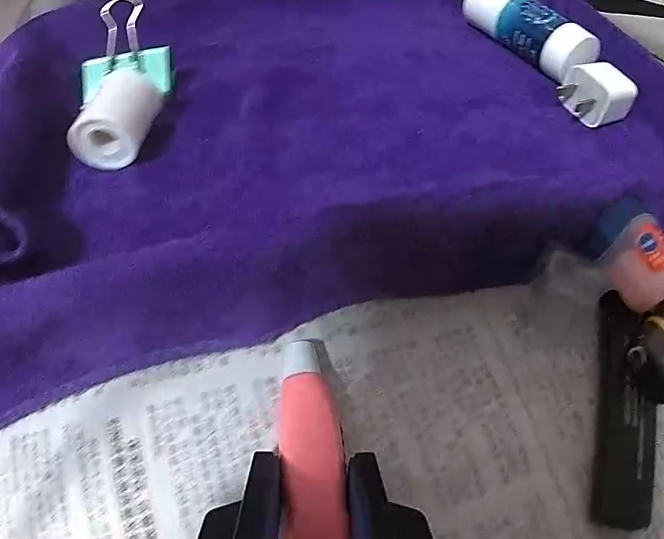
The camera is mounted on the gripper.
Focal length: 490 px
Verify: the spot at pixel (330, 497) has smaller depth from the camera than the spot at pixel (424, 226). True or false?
True.
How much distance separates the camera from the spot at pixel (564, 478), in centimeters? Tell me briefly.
Depth: 12.1 centimeters.
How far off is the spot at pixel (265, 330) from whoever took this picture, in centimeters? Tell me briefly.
13.6 centimeters from the camera.
